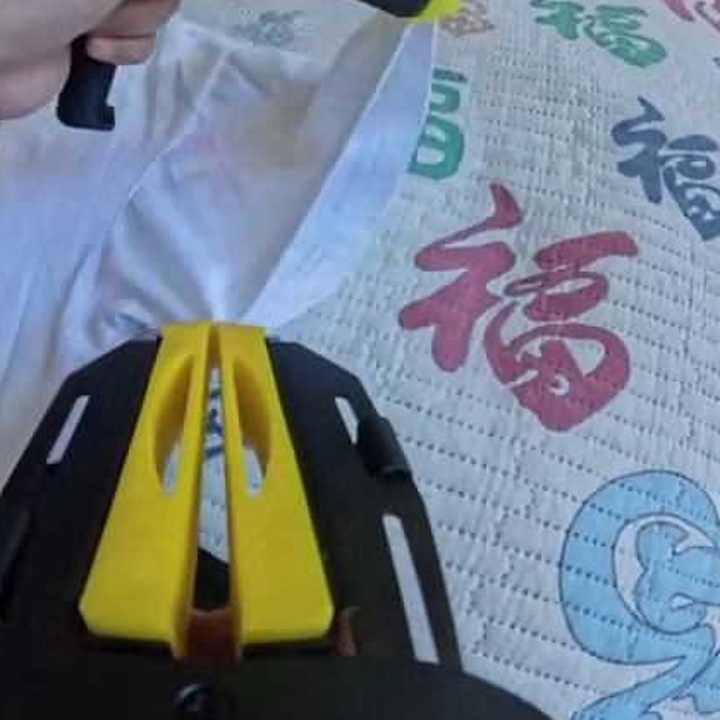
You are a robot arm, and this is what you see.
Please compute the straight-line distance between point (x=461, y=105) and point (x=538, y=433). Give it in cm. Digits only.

18.4

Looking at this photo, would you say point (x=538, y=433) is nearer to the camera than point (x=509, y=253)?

yes

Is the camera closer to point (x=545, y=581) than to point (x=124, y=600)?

no

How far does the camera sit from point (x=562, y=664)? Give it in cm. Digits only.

16.2

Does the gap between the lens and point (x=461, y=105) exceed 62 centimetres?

no

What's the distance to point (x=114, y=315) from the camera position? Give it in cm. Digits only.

21.5

